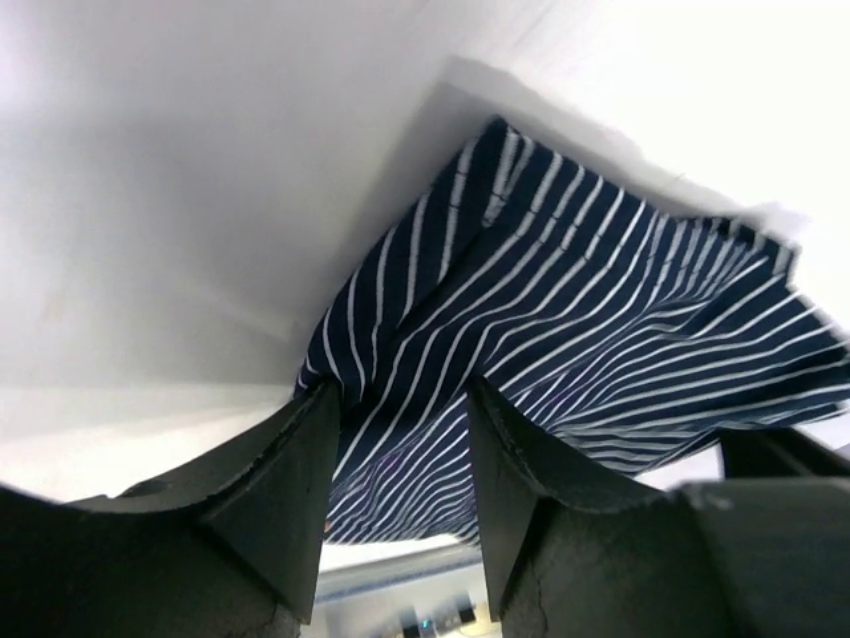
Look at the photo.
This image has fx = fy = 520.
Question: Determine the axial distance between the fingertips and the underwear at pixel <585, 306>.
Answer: 1.5 centimeters

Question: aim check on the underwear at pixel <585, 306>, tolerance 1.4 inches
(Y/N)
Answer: N

